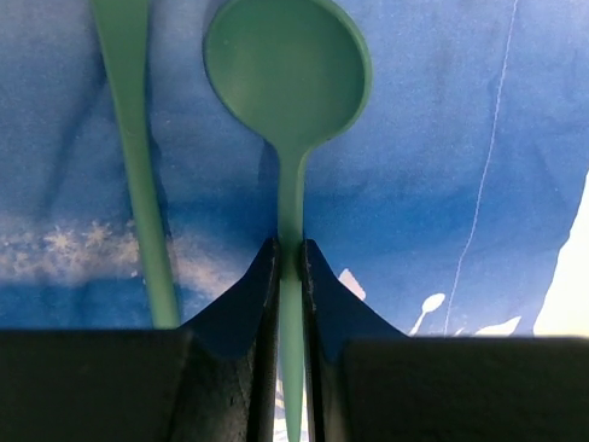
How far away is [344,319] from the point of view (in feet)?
0.284

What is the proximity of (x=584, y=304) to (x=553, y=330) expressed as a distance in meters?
0.019

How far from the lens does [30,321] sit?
13.9 centimetres

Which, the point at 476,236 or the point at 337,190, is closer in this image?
the point at 337,190

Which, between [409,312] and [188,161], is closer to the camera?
[188,161]

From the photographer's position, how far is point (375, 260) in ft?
0.560

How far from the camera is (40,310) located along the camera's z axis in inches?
5.44

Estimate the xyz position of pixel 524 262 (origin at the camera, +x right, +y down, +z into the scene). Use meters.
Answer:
(0.095, 0.017, 0.195)

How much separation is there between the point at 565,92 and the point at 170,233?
13.6 cm

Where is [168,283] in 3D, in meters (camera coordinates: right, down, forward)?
(-0.039, 0.019, 0.148)

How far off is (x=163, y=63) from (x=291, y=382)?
0.369 ft

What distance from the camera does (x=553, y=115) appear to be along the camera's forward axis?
15.7 cm

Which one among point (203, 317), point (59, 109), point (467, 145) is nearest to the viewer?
point (203, 317)

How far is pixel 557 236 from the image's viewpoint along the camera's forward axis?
0.628 feet

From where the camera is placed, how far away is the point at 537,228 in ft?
0.608

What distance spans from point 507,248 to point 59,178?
16.0cm

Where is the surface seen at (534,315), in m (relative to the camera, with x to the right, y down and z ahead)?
(0.110, 0.043, 0.217)

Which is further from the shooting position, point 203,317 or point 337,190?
point 337,190

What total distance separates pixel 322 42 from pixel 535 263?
0.140 meters

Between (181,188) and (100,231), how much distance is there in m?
0.025

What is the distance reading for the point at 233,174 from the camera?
0.136 metres

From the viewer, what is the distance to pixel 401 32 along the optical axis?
126mm

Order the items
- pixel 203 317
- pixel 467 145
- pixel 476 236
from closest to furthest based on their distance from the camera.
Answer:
pixel 203 317 < pixel 467 145 < pixel 476 236
